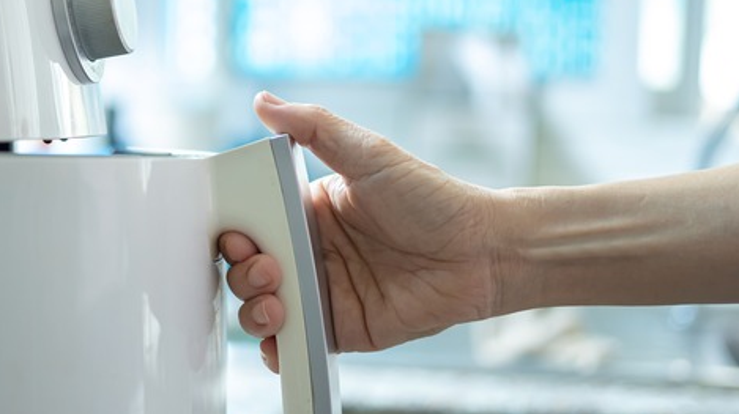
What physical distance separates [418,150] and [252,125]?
9.1 inches

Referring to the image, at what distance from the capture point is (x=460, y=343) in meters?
1.36

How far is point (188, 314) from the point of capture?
556 millimetres

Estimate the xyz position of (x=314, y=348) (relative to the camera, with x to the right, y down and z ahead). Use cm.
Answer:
(-3, 7, 60)

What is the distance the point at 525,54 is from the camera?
1569 millimetres

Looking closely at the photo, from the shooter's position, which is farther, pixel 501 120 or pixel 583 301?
pixel 501 120

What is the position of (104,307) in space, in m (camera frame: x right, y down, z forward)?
(-0.12, 0.04, 0.50)

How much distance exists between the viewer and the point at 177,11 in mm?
1632

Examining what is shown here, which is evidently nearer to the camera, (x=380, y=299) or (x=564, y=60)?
(x=380, y=299)

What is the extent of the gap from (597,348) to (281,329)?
855 mm

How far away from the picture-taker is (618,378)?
1237 mm

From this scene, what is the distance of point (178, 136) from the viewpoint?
1.64 m

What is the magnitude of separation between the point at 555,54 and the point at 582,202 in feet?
2.73

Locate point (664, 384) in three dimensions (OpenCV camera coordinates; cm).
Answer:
(30, 18, 122)

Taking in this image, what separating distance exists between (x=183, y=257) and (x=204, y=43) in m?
1.13

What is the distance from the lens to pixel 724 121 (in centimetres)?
142

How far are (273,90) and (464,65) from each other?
273 mm

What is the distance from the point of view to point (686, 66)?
1610 millimetres

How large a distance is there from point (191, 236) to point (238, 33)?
1.11 m

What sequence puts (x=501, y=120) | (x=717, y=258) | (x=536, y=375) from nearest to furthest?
(x=717, y=258) < (x=536, y=375) < (x=501, y=120)

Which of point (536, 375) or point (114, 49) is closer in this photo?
point (114, 49)

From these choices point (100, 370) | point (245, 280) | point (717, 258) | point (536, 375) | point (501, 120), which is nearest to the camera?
point (100, 370)

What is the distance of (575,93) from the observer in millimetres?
1612
